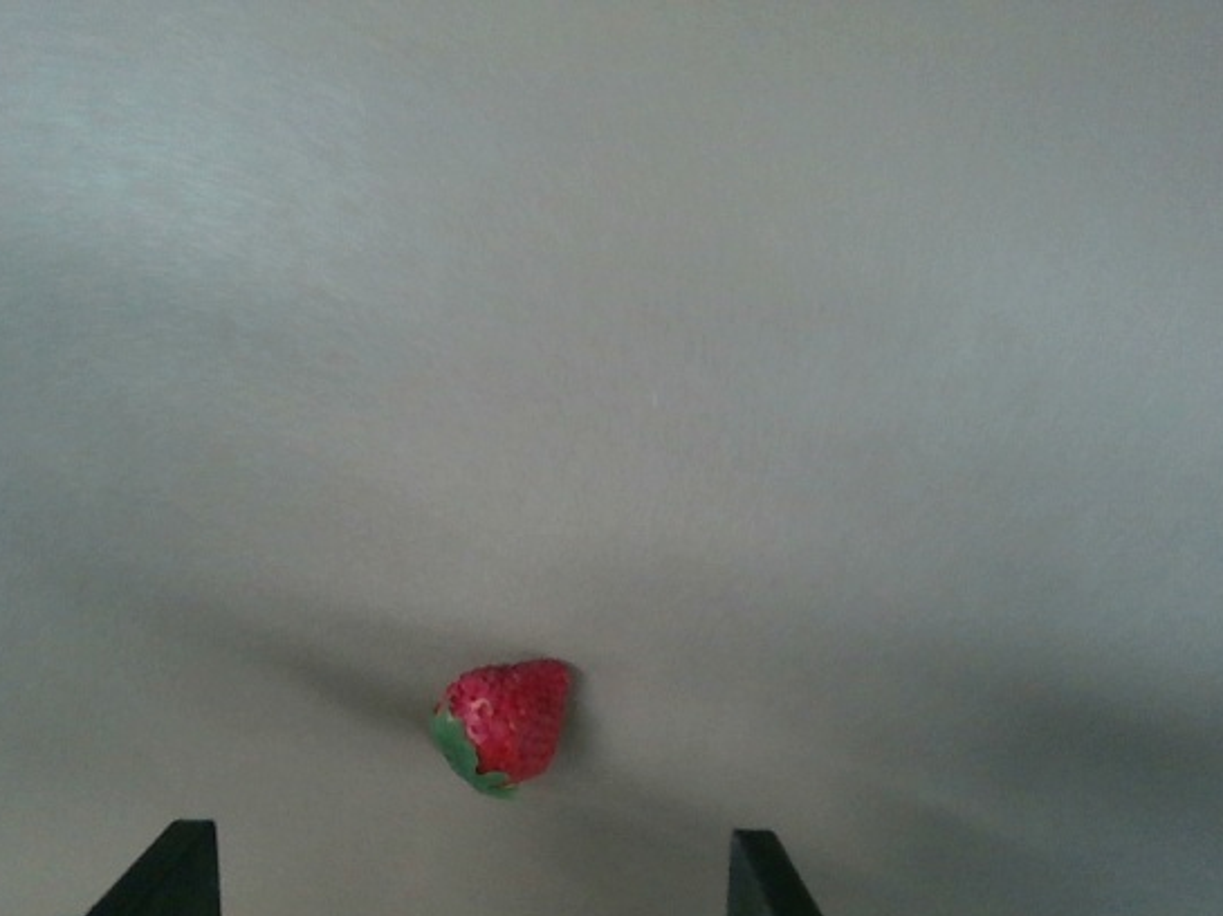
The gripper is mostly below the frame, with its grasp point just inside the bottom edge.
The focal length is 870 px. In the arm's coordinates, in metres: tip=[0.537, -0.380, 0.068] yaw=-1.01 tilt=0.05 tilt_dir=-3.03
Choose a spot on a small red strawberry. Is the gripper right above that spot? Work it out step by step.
Small red strawberry: at (501, 717)
Where the gripper would land: (491, 784)
Offset right in the image ≈ 0.003 m
Offset up in the image ≈ 0.017 m
Image right, in the arm's axes = (cos(yaw), sin(yaw)) = (cos(-1.01), sin(-1.01)) = (0.532, -0.847)
Image up, in the arm's axes = (-sin(yaw), cos(yaw)) = (0.847, 0.532)
Move = offset right * image right + offset up * image up = 0.003 * (0.532, -0.847) + 0.017 * (0.847, 0.532) = (0.016, 0.007) m
Target = tip + move = (0.537, -0.380) + (0.016, 0.007) = (0.553, -0.373) m
Distance to move = sqrt(0.016^2 + 0.007^2) = 0.017 m
Lined up (within 0.02 m)? 0.017 < 0.02, so yes
